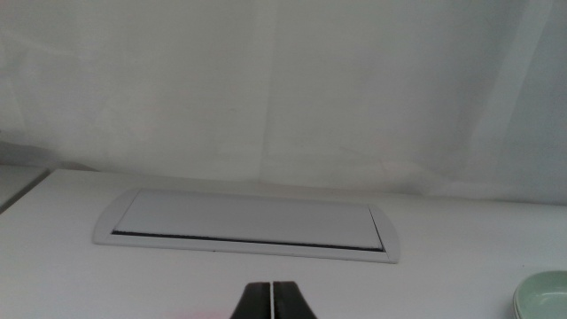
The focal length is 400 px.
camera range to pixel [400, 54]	49.7 cm.
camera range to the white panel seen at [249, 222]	48.4 cm.
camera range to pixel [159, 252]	42.0 cm.
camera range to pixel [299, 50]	49.0 cm.
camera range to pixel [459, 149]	55.3 cm.
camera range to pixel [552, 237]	51.0 cm.
